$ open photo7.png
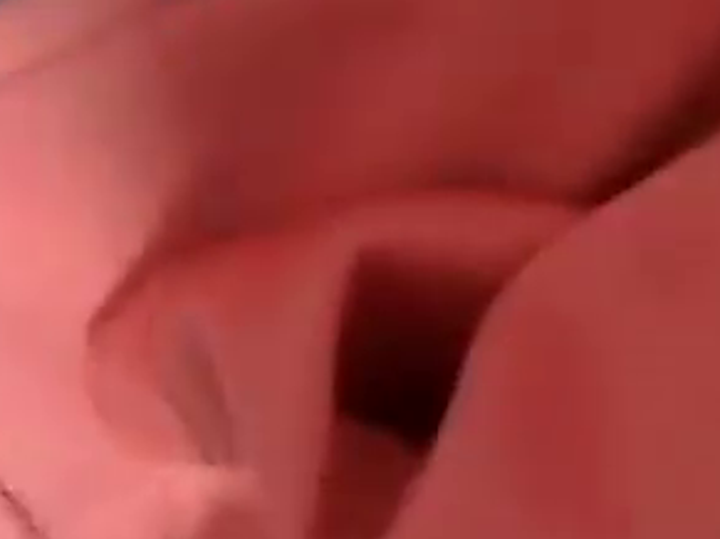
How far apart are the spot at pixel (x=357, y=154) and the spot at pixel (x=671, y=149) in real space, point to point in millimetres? 30 mm
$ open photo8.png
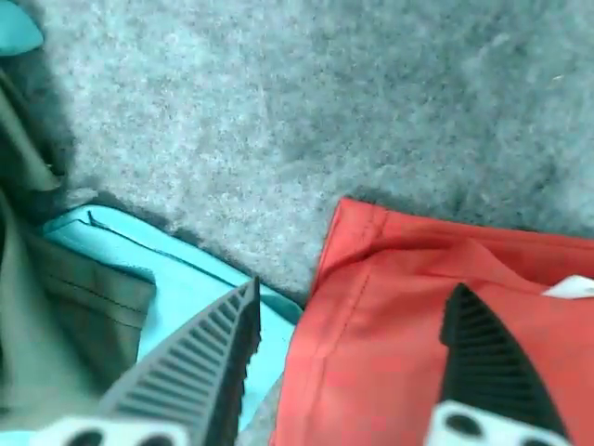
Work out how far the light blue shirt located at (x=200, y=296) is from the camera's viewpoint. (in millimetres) 178 mm
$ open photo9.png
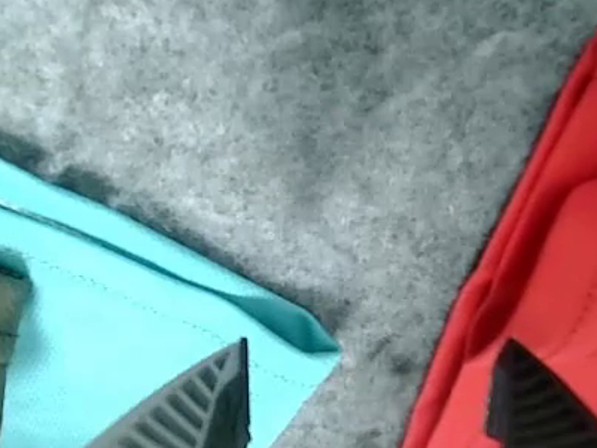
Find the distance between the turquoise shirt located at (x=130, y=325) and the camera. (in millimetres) 150 mm
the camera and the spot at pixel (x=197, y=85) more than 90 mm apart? yes
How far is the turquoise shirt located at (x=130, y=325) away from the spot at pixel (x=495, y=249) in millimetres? 83 mm
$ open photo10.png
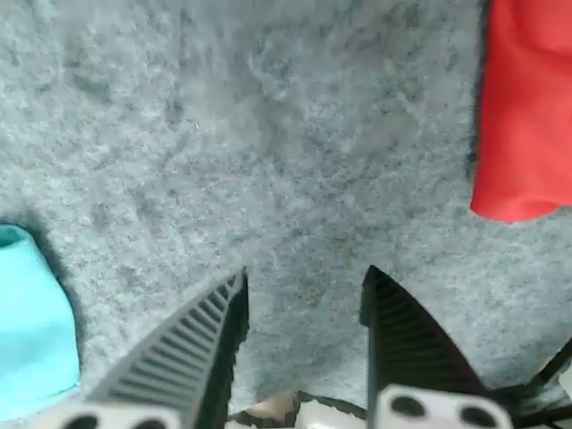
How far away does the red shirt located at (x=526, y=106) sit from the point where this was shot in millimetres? 118 mm
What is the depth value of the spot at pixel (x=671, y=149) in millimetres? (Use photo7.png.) 106 mm
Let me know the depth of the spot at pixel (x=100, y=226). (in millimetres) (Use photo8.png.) 163 mm
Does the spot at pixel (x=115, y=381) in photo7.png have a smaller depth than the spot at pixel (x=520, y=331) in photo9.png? yes
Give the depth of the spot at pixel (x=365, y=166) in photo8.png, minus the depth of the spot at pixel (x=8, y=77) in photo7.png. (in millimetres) 59 mm
